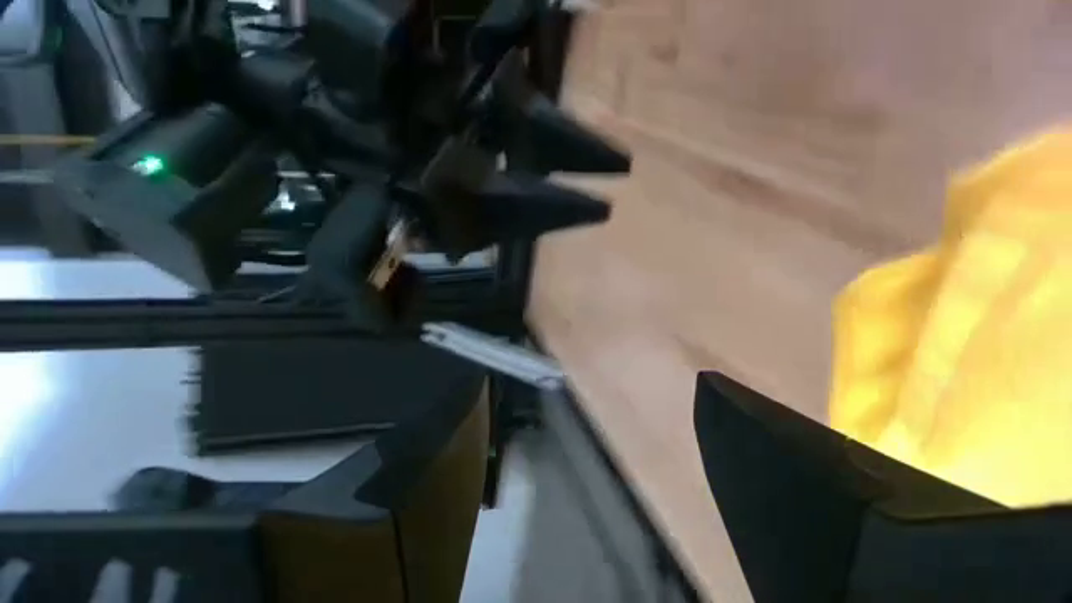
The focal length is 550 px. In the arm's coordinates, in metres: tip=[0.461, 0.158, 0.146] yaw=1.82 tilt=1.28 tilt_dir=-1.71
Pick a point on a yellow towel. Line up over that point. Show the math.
Yellow towel: at (950, 384)
Spot straight below the gripper: (1068, 372)
Error right in the image ≈ -0.026 m
Error up in the image ≈ -0.007 m
Image right, in the arm's axes = (cos(yaw), sin(yaw)) = (cos(1.82), sin(1.82)) = (-0.247, 0.969)
Image up, in the arm's axes = (-sin(yaw), cos(yaw)) = (-0.969, -0.247)
Move = error right × image right + error up × image up = -0.026 × (-0.247, 0.969) + (-0.007) × (-0.969, -0.247) = (0.013, -0.023) m
New position = tip + move = (0.461, 0.158) + (0.013, -0.023) = (0.474, 0.135) m
Length of the move = √(0.013² + (-0.023)²) = 0.026 m
Lined up already (within 0.02 m)? 0.026 ≥ 0.02, so no
